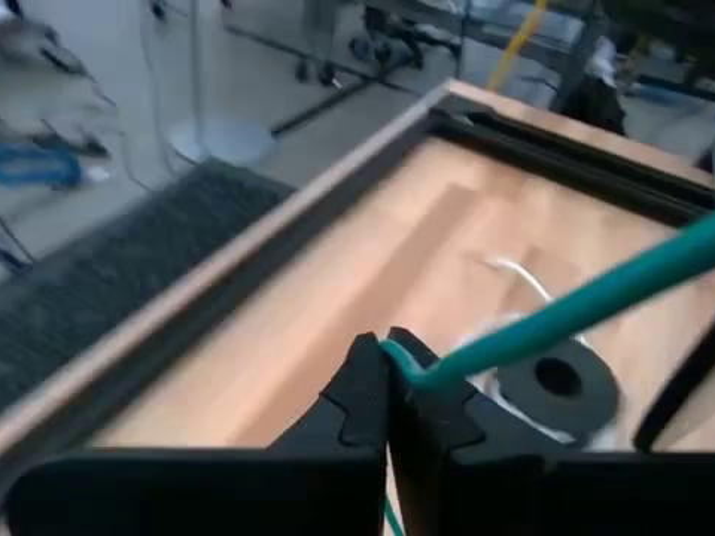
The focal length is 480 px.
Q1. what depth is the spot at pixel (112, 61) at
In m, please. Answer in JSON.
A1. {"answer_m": 2.31}

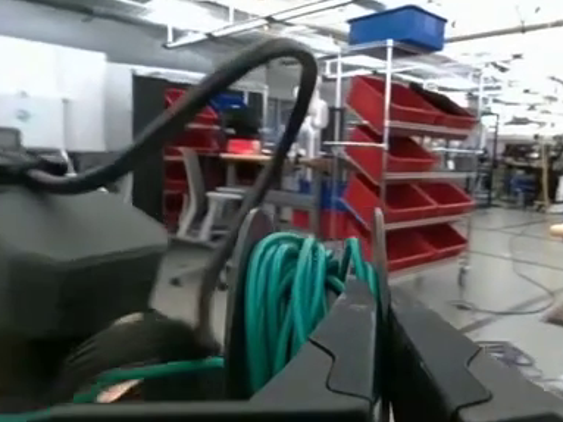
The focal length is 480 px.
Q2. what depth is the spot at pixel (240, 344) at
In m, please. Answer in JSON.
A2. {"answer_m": 0.11}

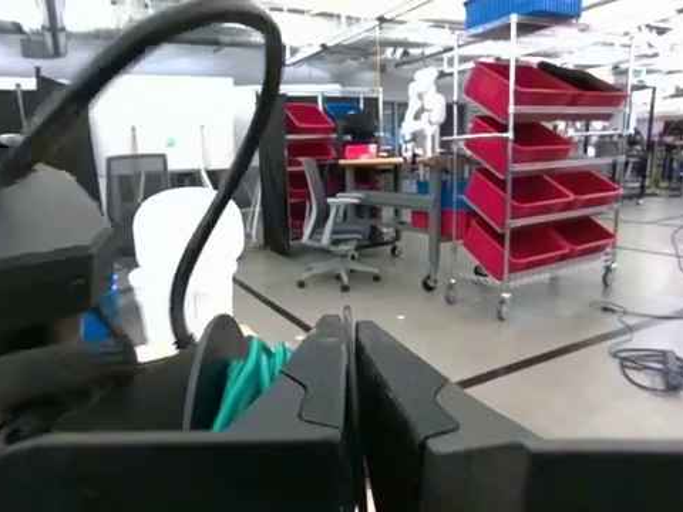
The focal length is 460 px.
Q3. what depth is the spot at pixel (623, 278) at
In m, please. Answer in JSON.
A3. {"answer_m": 3.61}

